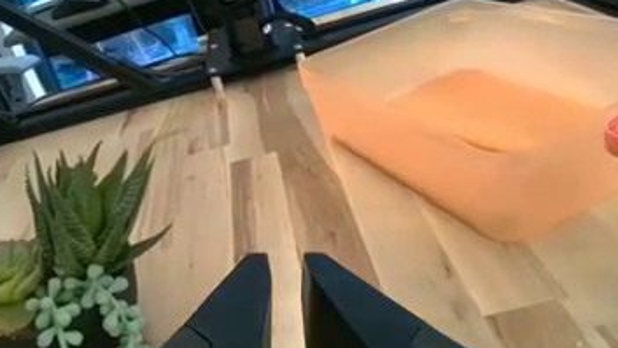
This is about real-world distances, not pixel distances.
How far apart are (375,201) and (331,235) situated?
0.046 m

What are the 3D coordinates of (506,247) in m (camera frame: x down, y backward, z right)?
(0.043, -0.349, 0.114)

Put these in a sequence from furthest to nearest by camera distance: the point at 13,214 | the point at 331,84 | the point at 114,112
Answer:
the point at 114,112 > the point at 13,214 > the point at 331,84

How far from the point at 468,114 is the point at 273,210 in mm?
184

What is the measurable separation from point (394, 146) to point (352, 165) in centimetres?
6.4

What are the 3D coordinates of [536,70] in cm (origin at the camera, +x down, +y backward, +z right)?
(-9.1, -52.6, 19.8)

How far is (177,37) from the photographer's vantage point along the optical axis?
3.611 ft

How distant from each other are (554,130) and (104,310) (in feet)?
1.115

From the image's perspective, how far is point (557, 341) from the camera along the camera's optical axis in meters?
0.285

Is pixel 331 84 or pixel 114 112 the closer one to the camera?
pixel 331 84

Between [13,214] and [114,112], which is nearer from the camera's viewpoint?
[13,214]

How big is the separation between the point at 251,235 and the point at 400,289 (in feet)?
0.403

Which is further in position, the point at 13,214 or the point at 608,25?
the point at 13,214

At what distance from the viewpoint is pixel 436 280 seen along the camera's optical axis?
33.5cm

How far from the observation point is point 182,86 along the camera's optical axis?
70.3 centimetres

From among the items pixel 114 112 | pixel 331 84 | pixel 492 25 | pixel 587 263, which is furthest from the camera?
pixel 114 112

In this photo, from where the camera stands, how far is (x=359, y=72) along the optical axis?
543mm

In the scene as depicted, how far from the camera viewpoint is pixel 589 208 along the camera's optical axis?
36.3 cm

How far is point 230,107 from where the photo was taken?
2.067 ft

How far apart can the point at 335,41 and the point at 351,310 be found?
66.0 cm

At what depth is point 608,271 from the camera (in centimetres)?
31.7

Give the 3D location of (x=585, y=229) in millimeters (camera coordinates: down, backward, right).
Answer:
(32, -348, 158)

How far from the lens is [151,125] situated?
0.643 metres
